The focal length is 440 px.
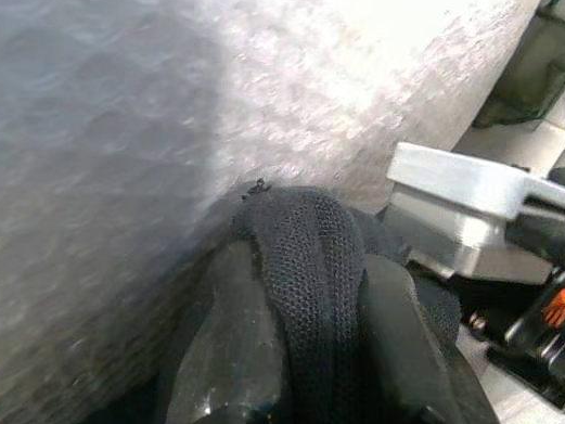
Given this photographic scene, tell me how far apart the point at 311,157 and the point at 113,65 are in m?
0.07

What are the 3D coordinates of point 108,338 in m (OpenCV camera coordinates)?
(-0.048, 0.035, 0.119)

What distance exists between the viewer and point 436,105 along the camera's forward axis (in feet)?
0.62

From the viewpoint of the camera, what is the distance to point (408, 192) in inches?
4.77

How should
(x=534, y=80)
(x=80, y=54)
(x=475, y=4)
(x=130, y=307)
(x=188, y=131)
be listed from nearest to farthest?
(x=80, y=54) → (x=188, y=131) → (x=130, y=307) → (x=475, y=4) → (x=534, y=80)

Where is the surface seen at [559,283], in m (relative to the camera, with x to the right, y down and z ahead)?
(0.076, 0.020, 0.123)

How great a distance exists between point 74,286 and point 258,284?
0.156 ft

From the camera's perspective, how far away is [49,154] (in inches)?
2.85

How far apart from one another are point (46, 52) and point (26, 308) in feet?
0.18

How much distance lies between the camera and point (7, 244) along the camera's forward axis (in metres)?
0.08

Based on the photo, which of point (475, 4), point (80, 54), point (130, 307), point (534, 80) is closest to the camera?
point (80, 54)

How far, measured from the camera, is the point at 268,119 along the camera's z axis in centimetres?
10.5

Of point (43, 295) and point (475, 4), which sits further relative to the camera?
point (475, 4)

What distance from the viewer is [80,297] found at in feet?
0.33

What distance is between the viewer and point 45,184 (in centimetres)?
7.5

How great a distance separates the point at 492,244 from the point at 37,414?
0.423 feet

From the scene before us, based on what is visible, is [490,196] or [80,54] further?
[490,196]

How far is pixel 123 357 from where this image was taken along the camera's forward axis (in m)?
0.13

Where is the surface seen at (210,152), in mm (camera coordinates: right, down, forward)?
(-16, -13, 98)

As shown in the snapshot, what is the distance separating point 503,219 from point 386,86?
0.192ft

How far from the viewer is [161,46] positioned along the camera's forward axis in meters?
0.07

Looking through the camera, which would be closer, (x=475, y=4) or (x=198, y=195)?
(x=198, y=195)
